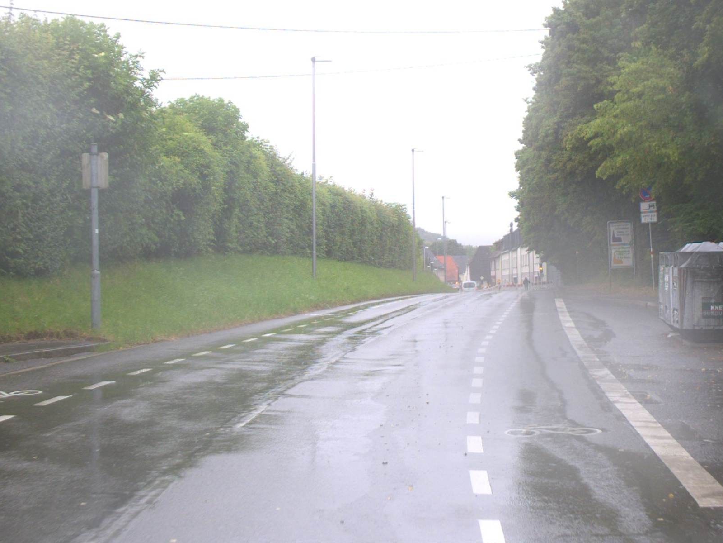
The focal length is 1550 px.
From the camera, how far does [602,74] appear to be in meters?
50.3

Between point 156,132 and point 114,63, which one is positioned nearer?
point 114,63

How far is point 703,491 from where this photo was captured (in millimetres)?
10058

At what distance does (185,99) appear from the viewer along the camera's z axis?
126 ft

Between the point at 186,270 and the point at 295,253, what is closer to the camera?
the point at 186,270

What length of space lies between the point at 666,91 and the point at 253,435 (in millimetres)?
28954

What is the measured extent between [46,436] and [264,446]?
16.2 meters

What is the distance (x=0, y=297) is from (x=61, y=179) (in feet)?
10.9

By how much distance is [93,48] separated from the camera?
29.7 m

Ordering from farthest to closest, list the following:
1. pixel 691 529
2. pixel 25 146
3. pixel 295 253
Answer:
pixel 295 253 > pixel 25 146 > pixel 691 529

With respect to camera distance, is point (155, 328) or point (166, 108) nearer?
point (155, 328)

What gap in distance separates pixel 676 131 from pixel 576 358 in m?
19.0

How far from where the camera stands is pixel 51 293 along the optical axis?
26.4m

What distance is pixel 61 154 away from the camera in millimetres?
27321

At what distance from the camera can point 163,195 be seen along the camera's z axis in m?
35.2

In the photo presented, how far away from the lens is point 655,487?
32.4ft

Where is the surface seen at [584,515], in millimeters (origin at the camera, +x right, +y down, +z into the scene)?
(1280, 1391, 8879)

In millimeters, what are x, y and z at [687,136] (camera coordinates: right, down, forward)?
(8243, -3386, 39044)

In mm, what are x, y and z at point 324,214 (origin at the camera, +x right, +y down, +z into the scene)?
(-1501, -2292, 62774)

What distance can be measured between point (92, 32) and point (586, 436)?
63.3 ft

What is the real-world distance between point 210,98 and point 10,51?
66.3 ft

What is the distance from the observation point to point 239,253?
4561 centimetres

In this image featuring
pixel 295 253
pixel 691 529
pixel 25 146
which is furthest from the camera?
pixel 295 253
